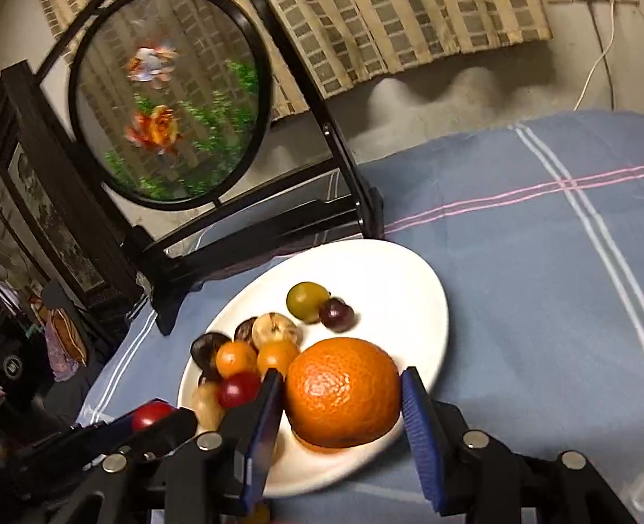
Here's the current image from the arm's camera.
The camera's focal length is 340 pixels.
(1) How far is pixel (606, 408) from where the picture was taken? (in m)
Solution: roughly 0.13 m
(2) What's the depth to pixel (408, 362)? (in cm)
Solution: roughly 23 cm
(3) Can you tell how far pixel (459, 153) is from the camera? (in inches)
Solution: roughly 17 in
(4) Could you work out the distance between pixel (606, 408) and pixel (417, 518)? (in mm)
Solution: roughly 130 mm
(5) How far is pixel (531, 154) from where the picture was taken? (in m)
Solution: roughly 0.34 m
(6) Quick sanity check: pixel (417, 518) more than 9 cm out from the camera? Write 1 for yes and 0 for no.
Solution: 1
